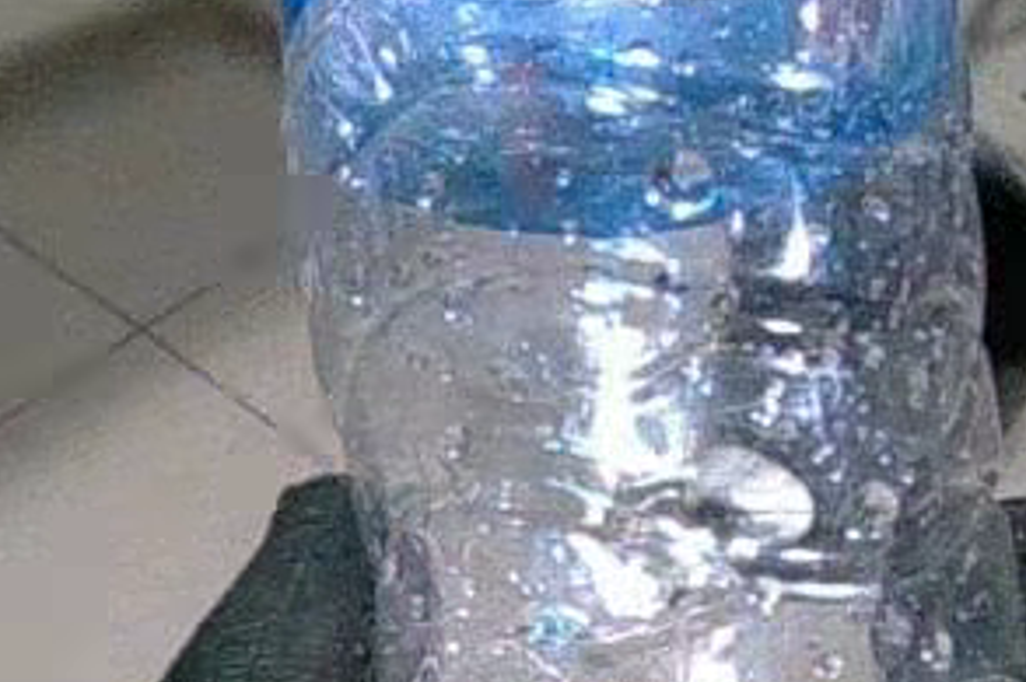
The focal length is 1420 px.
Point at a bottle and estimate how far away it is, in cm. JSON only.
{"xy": [646, 316], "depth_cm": 8.3}
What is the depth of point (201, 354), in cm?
110.1
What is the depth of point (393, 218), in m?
0.087
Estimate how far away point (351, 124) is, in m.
0.089
